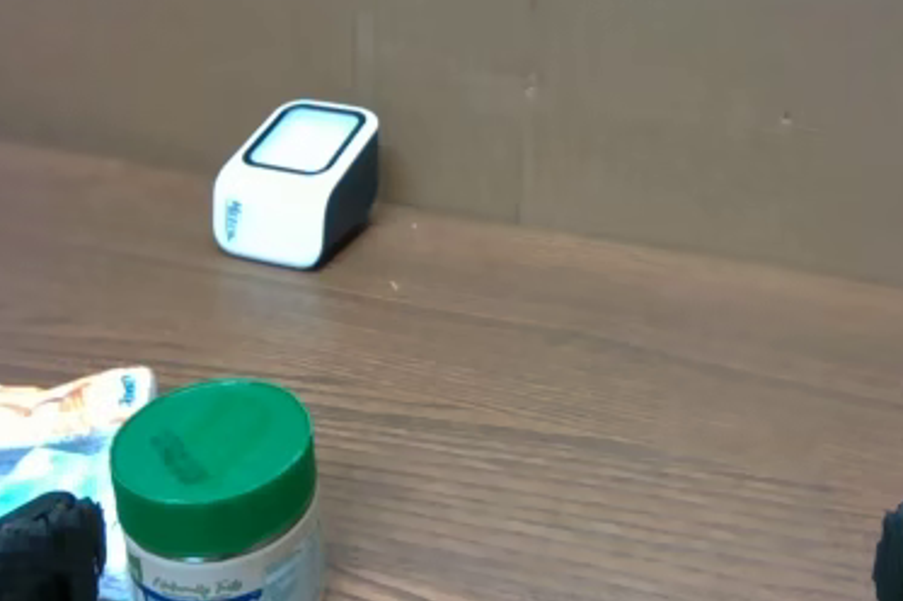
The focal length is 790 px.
width across the scanner at pixel 294,182	11.5 centimeters.
camera range to the jar at pixel 214,527	23.9 centimeters.
distance the jar at pixel 214,527 to the scanner at pixel 294,182	33.9 centimeters.
camera range to the scanner at pixel 294,182	54.6 centimeters.
